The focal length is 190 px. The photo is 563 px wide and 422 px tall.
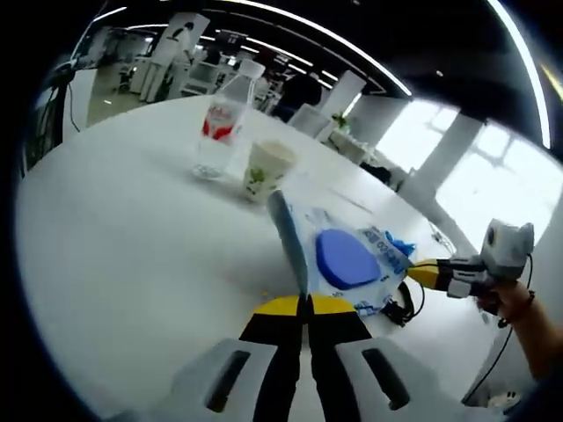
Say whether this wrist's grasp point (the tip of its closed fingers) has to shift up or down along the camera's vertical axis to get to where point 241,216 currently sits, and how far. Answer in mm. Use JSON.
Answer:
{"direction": "up", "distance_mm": 49}

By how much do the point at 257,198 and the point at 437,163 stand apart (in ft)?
10.533

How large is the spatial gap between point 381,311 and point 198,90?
301.2cm

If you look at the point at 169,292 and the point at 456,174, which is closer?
the point at 169,292

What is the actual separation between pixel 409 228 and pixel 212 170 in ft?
2.409

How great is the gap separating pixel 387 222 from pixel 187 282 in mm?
560

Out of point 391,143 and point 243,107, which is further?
point 391,143

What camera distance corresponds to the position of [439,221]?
2.074 metres

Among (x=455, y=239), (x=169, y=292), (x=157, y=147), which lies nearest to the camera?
(x=169, y=292)

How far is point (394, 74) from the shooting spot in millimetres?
2851

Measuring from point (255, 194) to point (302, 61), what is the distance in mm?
6022

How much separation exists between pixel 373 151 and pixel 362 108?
114.02 inches

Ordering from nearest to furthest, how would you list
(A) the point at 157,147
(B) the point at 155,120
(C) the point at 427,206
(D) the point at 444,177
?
(A) the point at 157,147, (B) the point at 155,120, (C) the point at 427,206, (D) the point at 444,177

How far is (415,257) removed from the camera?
474 millimetres

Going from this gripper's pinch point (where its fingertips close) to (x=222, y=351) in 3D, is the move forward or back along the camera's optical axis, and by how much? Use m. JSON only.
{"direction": "back", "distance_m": 0.073}

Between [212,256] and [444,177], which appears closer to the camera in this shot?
[212,256]

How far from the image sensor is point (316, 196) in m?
0.401

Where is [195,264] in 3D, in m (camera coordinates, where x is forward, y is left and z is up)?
(0.151, 0.098, -0.045)

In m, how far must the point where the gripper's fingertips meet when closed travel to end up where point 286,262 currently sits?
0.092

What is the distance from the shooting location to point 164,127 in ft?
0.943

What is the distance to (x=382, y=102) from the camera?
4333 mm

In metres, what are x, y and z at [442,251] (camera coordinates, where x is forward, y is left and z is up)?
(0.823, -0.813, -0.202)

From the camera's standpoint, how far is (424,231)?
829 mm

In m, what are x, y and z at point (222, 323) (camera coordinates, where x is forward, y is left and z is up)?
(0.125, 0.064, -0.088)

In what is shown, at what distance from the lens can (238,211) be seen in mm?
238

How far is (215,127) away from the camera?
20.0 centimetres

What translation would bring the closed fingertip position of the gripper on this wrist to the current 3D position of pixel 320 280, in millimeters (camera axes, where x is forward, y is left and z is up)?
(23, -19, -3)
